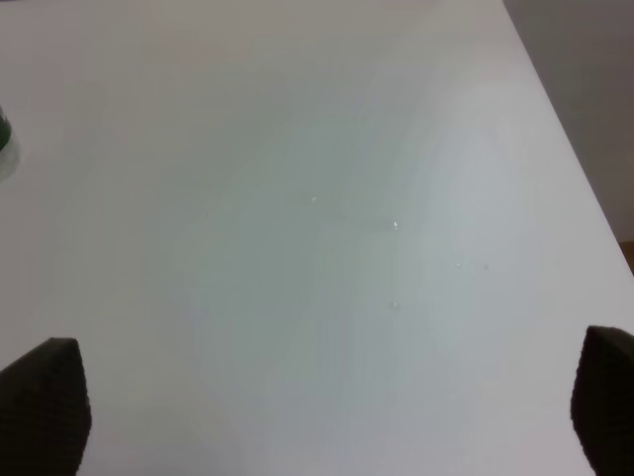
How far must you still advance to be level with the green label (cm)? Answer: 34.1
The bottle — how far ahead of the fingertips along the approach axis (cm)? Answer: 34.3
Looking at the image, how far left or right of the fingertips is the green label (cm)? Positive means left. Answer: 21.7
